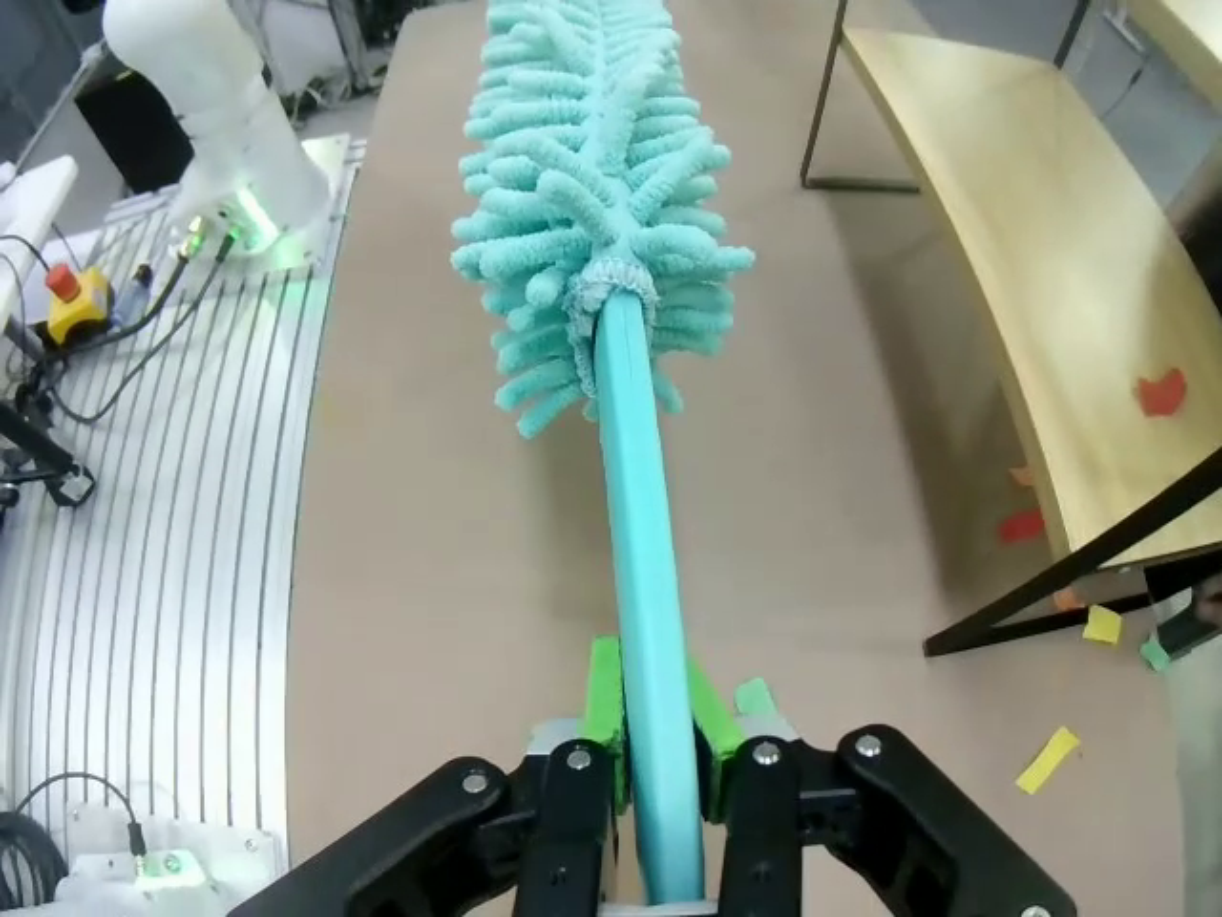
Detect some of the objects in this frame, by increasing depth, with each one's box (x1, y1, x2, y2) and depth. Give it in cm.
red paper piece: [1136, 369, 1186, 416]; 27.7 cm
wooden shelf: [846, 31, 1222, 564]; 30.8 cm
yellow paper piece: [1016, 726, 1081, 795]; 35.7 cm
green paper piece: [1140, 634, 1172, 672]; 37.3 cm
yellow paper piece: [1083, 606, 1123, 646]; 38.3 cm
red paper piece: [1052, 586, 1085, 611]; 39.6 cm
red paper piece: [999, 510, 1044, 544]; 42.0 cm

